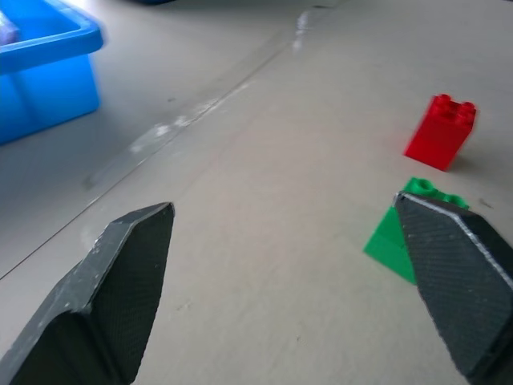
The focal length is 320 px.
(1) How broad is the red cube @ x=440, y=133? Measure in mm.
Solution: Approx. 31 millimeters.
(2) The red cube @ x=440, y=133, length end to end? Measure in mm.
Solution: Approx. 47 millimeters.
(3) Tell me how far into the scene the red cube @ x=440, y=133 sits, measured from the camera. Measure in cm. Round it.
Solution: Approx. 21 centimeters.
